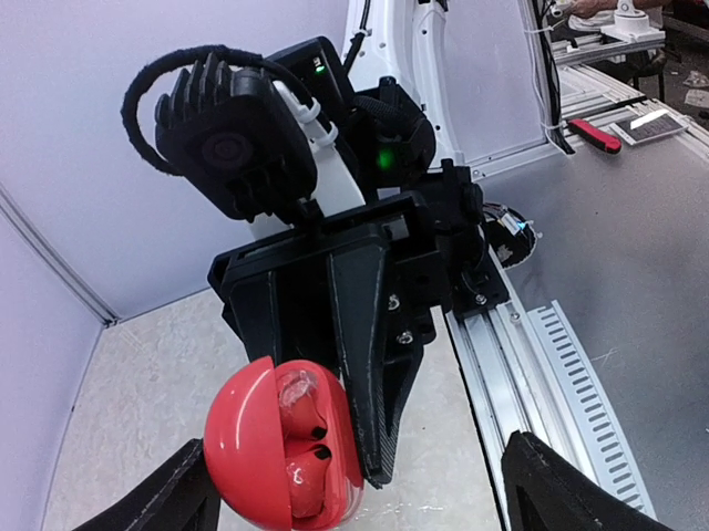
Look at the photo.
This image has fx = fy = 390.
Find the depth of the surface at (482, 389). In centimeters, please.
37.2cm from the camera.
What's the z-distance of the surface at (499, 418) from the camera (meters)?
Depth: 0.341m.
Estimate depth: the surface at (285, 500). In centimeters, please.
About 7.8cm from the camera.
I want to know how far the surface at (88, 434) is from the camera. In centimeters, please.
That's 52.7cm.
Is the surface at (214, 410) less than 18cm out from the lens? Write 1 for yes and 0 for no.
1
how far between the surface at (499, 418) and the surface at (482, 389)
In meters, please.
Looks like 0.038m.
